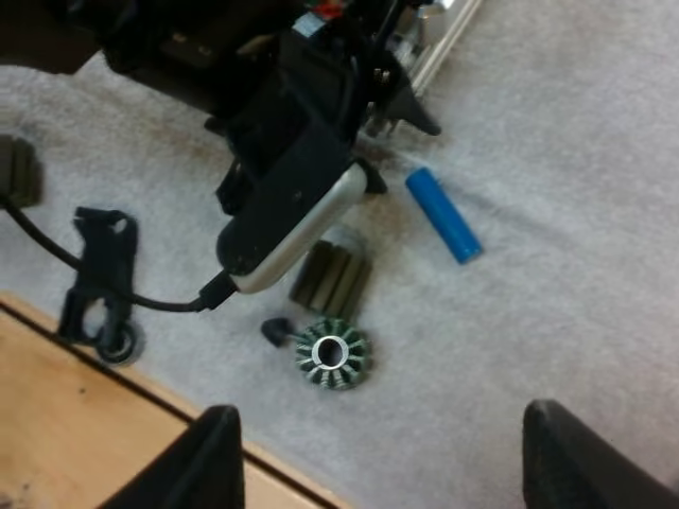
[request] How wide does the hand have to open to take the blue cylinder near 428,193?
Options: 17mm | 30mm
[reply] 17mm
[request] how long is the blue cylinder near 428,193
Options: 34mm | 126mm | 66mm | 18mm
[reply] 66mm
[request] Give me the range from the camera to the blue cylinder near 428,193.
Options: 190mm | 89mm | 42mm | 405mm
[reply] 405mm
